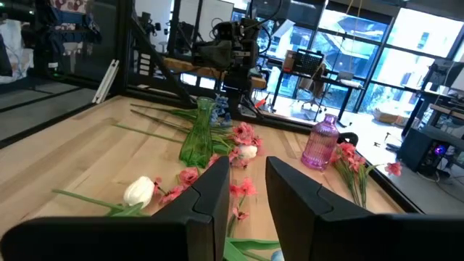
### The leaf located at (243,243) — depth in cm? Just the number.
30.4

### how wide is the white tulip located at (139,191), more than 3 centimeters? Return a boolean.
True

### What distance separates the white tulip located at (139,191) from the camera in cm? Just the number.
31.1

